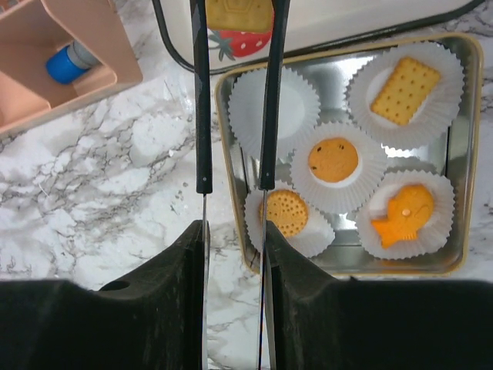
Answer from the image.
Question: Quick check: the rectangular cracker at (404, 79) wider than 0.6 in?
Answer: Yes.

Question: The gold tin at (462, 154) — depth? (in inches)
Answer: The depth is 9.1 in.

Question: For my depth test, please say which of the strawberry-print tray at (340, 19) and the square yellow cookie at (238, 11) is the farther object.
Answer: The strawberry-print tray, by depth.

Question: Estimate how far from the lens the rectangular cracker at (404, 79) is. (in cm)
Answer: Approximately 23.7 cm.

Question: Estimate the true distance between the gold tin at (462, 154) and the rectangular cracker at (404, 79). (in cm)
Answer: Roughly 7.3 cm.

